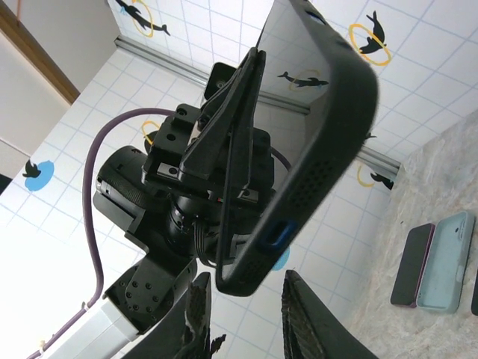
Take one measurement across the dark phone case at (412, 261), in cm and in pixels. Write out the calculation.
True size ≈ 14.6 cm
Opposite edges: (402, 306), (421, 225)
Size in the image = sqrt((421 - 402)^2 + (306 - 225)^2) = 83 px
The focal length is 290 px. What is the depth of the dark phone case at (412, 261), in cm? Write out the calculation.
Depth = focal length * true size / size in the image = 290 * 14.6 / 83 = 51.0 cm
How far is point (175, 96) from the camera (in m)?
0.90
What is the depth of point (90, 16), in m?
1.97
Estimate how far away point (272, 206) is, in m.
0.06
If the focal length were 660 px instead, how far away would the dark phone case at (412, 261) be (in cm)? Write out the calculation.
Depth = focal length * true size / size in the image = 660 * 14.6 / 83 = 116.1 cm
